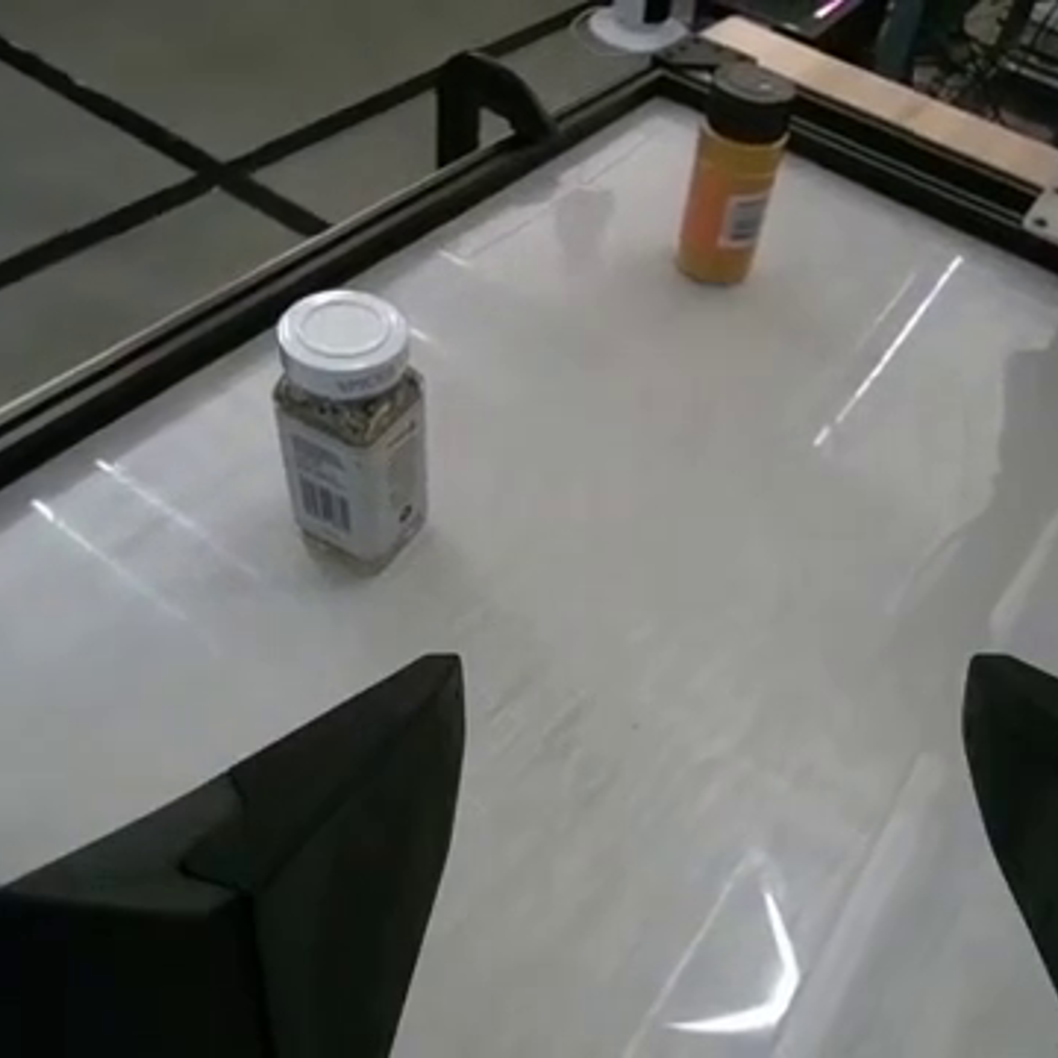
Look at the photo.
**Question:** Give me the width of the white-lidded jar, please.
Options: 53 millimeters | 82 millimeters | 127 millimeters | 35 millimeters
**Answer:** 53 millimeters

**Question:** width of the dark lid?
Options: 85 millimeters | 41 millimeters
**Answer:** 41 millimeters

**Question:** How long is the white-lidded jar at its longest point?
Options: 52 millimeters | 110 millimeters
**Answer:** 110 millimeters

**Question:** Camera-wise, the white-lidded jar or the dark lid, which is closer?
Options: the white-lidded jar | the dark lid
**Answer:** the white-lidded jar

